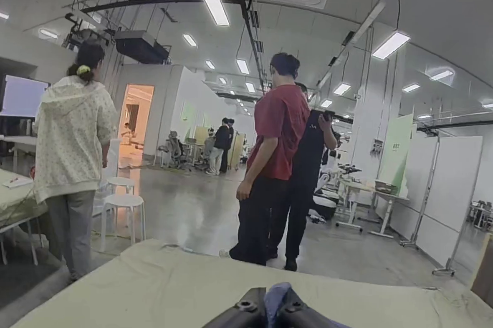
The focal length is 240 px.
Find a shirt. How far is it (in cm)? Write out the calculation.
Pixel: (281, 111)
Edge pixels: (255, 124), (301, 136)
Size in the image = √((301 − 255)² + (136 − 124)²) = 48 px
Actual size ≈ 29.1 cm
Distance = focal length × actual size ÷ size in the image = 240 × 29.1 ÷ 48 = 145.5 cm
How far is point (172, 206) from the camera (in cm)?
337.3
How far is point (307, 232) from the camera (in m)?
3.353
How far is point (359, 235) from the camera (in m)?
3.584
